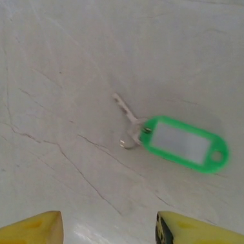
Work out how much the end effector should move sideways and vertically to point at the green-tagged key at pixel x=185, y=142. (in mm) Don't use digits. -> right by forty-three millimetres, then up by four millimetres
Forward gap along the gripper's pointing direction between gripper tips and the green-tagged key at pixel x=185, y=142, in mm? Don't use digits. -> fifty-five millimetres
